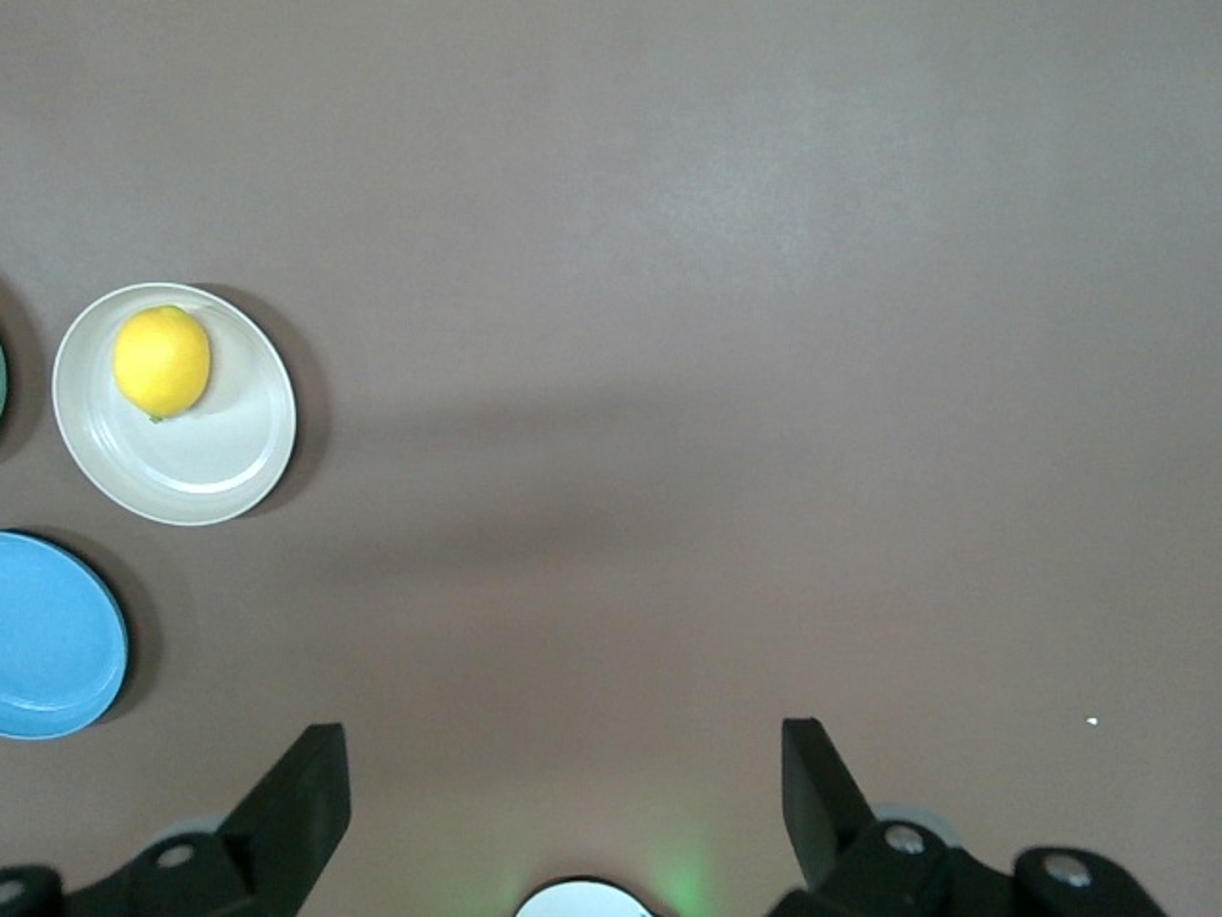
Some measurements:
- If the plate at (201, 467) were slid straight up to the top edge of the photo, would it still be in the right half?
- No.
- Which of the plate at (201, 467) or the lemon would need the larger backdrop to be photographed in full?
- The plate.
